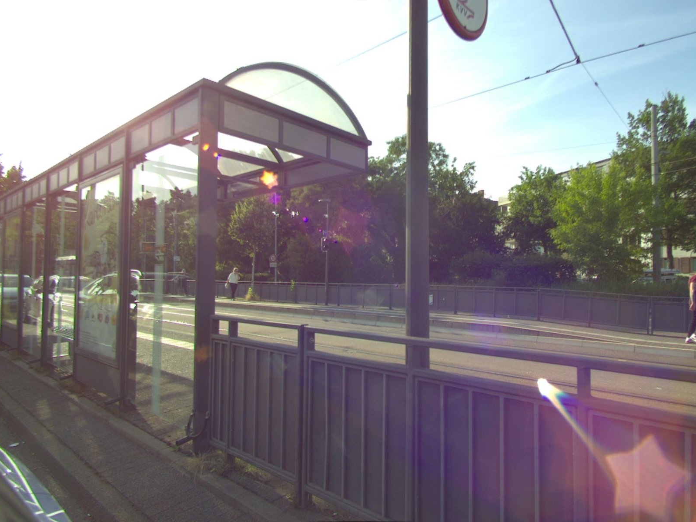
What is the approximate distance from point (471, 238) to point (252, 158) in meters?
28.3

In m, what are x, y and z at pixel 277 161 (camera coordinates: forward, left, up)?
(5.27, 0.84, 1.16)

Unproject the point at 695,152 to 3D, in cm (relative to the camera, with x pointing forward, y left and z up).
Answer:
(3308, -2734, 825)

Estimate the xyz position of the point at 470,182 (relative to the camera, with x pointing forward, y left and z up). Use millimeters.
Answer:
(41591, -11931, 7331)

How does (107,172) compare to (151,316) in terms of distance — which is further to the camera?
(151,316)

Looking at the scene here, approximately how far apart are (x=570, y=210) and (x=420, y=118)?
23603mm

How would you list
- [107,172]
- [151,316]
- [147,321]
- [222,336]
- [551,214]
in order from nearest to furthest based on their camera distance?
[107,172]
[222,336]
[147,321]
[151,316]
[551,214]

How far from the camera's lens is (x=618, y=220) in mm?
21220

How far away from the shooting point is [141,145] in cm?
382

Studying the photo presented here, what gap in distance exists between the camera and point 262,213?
71.1 ft

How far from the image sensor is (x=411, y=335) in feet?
38.8

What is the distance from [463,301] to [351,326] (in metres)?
3.93

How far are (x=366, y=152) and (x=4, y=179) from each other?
1575cm

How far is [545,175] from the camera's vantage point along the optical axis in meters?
31.6

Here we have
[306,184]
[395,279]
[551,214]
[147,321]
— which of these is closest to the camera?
[306,184]

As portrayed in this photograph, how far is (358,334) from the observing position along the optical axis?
11.7 m

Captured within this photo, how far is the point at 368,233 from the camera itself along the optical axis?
102ft

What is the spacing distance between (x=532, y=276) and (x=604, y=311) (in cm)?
1188

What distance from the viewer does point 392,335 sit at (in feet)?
38.6

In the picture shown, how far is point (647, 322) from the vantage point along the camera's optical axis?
10.9 metres

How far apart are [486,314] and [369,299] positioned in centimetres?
512

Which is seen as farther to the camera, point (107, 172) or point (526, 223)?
point (526, 223)
